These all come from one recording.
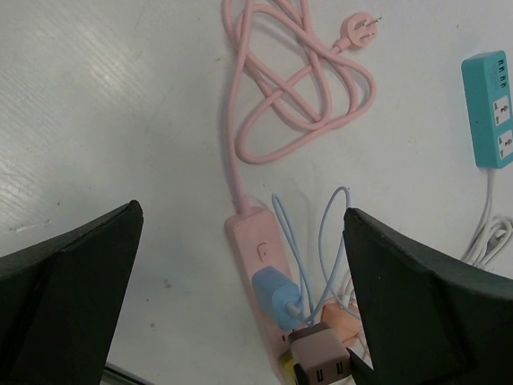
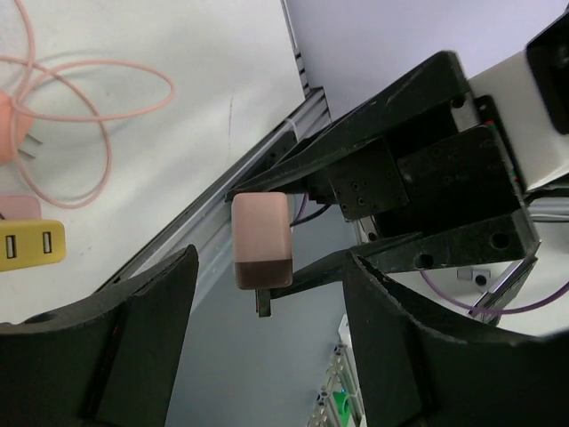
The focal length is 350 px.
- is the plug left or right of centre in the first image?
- right
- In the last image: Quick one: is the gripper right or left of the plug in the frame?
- right
